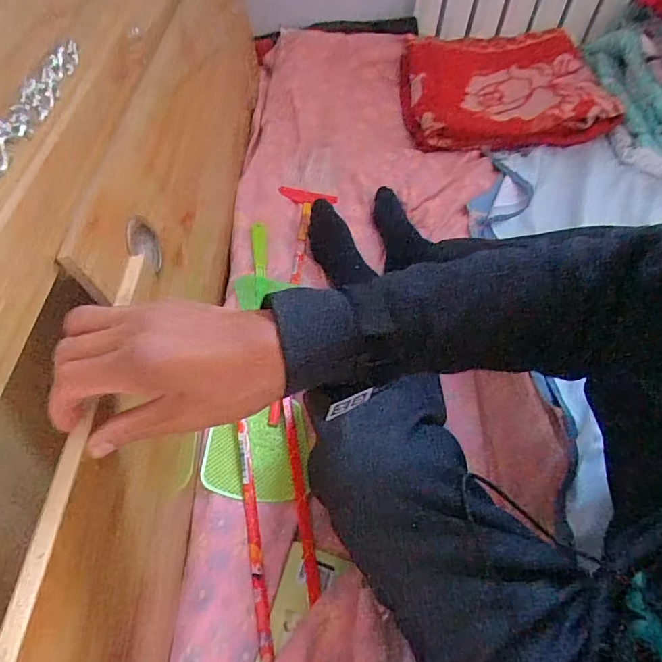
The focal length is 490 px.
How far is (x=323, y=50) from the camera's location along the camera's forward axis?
125.5cm

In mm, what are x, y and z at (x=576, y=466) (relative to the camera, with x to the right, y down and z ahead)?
(328, 181, 661)

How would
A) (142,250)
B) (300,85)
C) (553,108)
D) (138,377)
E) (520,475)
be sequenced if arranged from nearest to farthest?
(138,377) < (142,250) < (520,475) < (553,108) < (300,85)

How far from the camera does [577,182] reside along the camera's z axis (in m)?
1.046

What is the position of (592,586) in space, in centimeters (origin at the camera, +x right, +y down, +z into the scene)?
(23.7, 23.2, 44.9)

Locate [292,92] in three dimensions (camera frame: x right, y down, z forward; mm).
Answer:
(-93, -568, 1178)

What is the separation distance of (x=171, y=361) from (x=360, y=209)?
759 mm

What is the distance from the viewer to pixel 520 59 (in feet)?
3.996

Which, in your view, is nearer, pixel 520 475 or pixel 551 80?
pixel 520 475

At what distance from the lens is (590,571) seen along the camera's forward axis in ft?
1.511

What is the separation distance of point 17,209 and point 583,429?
2.260ft

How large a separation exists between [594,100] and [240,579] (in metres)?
1.117

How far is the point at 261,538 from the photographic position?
0.544m

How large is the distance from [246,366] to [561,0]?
1407 millimetres

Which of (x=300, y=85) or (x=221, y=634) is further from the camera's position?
(x=300, y=85)

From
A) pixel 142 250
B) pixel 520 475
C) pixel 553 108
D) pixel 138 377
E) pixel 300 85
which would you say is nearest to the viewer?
pixel 138 377

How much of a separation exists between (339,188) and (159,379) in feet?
2.627

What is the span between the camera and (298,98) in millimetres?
1172

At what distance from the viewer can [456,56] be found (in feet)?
4.075

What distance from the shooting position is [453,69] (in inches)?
48.09

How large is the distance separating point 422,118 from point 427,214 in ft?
1.000

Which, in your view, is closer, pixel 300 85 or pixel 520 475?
pixel 520 475

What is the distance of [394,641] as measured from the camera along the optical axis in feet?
1.590
